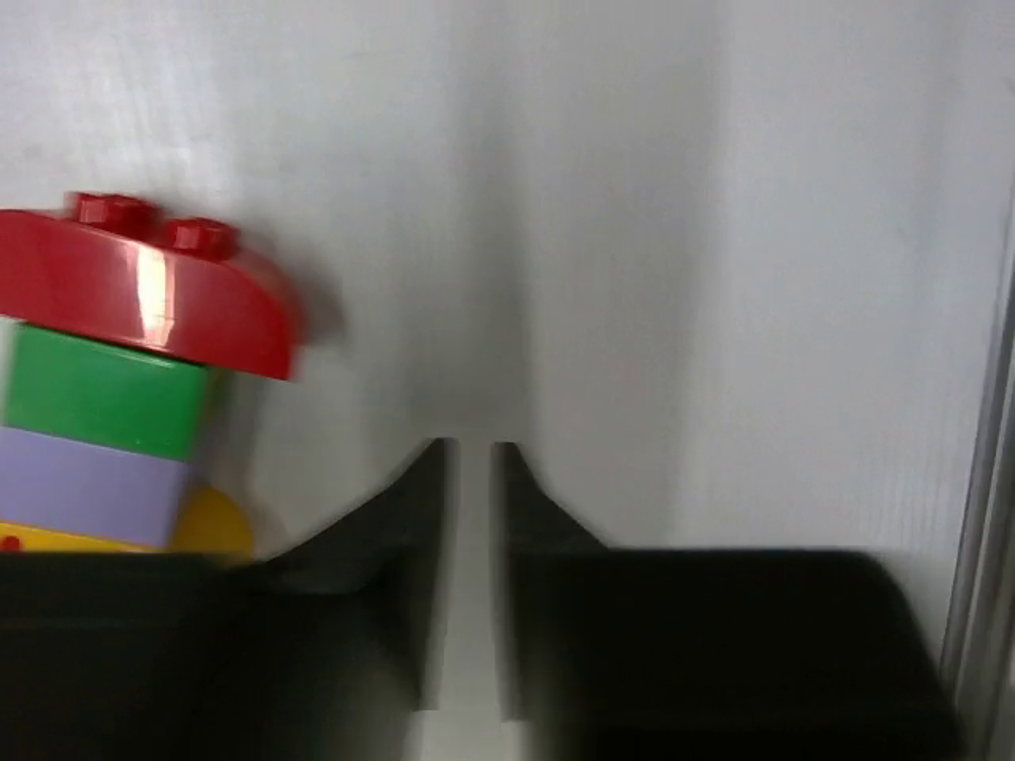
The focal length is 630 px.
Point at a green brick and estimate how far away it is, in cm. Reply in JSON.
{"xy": [83, 389], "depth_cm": 11.2}
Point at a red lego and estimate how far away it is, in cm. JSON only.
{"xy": [114, 273], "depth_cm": 10.8}
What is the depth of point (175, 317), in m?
0.112
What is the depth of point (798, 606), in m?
0.033
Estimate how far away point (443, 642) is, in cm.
17.9
